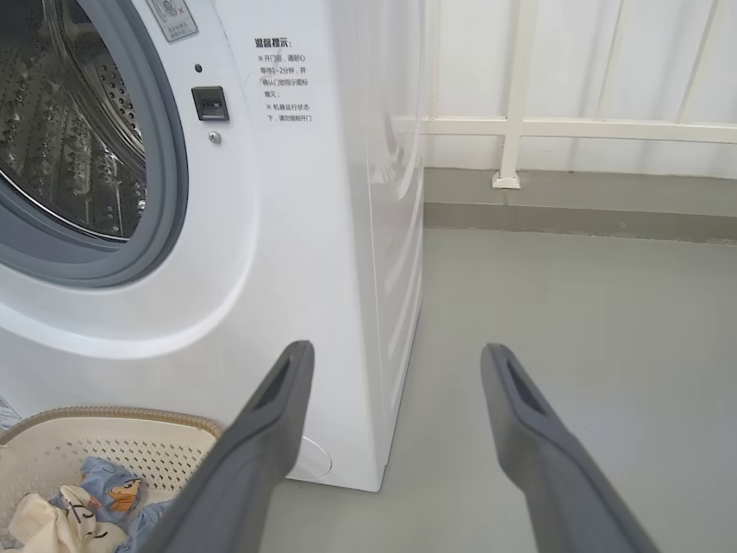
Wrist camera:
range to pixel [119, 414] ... 48.2cm
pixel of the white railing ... [651, 129]
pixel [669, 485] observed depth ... 49.2cm
